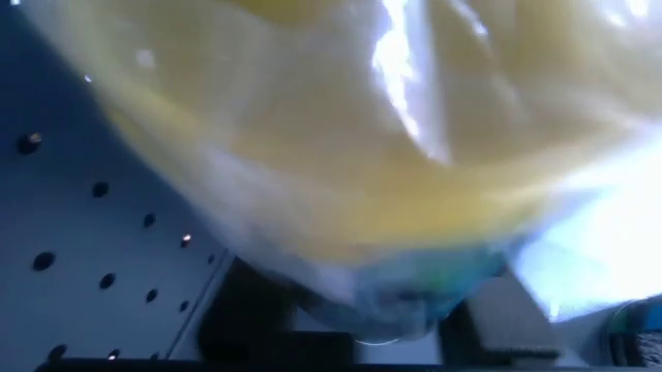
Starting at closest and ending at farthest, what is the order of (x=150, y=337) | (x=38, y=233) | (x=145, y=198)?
1. (x=38, y=233)
2. (x=145, y=198)
3. (x=150, y=337)

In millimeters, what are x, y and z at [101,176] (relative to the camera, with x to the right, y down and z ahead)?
(-72, -4, 105)

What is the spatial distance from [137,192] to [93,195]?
0.55 inches

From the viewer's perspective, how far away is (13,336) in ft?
0.31

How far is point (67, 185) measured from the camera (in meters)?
0.10

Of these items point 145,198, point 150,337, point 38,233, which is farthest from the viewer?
point 150,337

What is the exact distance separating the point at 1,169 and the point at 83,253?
36 mm

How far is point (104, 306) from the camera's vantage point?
0.12 m

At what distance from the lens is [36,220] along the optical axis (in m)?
0.09

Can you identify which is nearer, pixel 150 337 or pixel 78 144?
pixel 78 144

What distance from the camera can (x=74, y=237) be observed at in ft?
0.34

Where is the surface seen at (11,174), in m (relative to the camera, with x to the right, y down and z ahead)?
(-0.082, -0.004, 0.085)

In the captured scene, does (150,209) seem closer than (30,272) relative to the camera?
No

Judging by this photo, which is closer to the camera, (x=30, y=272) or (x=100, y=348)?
(x=30, y=272)

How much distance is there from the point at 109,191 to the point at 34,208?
0.78 inches

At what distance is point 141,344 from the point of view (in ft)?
0.46

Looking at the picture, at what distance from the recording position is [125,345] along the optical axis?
0.439ft

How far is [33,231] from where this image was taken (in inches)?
3.69

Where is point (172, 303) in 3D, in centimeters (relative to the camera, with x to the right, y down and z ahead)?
(-7.1, 5.0, 14.9)

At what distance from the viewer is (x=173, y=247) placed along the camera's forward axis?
0.461ft

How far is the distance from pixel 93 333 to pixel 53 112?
79mm

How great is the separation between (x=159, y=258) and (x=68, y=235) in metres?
0.04
